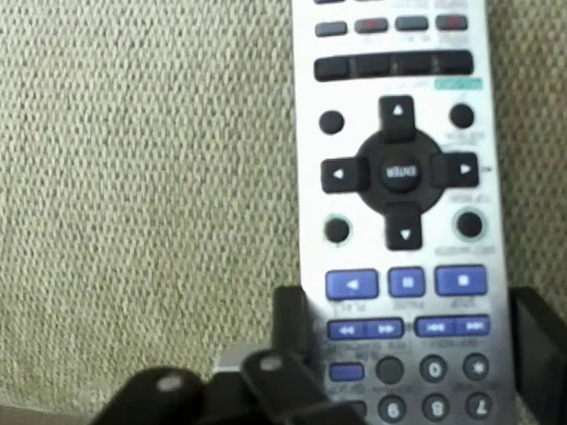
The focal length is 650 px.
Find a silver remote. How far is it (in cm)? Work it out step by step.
Position in the image: (396, 154)
Opposite edges: (299, 200), (499, 185)
Apparent size = √((499 - 299)² + (200 - 185)²) = 201 px
Physical size ≈ 5.1 cm
Depth = focal length · physical size / apparent size = 650 · 5.1 / 201 = 16.5 cm
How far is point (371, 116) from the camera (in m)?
0.171
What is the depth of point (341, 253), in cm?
16.8
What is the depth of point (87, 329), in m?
0.240
